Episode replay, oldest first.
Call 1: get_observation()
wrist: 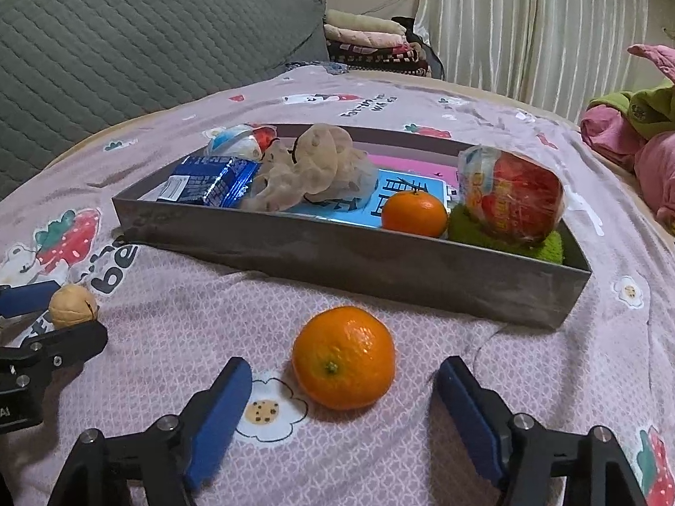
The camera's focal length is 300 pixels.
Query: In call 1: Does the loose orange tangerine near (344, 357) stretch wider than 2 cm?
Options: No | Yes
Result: Yes
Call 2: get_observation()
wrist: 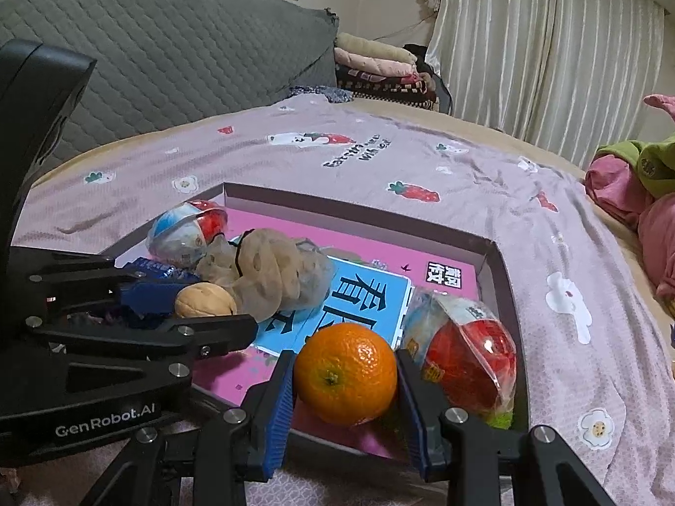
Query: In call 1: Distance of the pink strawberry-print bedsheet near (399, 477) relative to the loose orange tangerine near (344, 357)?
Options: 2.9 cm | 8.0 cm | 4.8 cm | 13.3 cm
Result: 4.8 cm
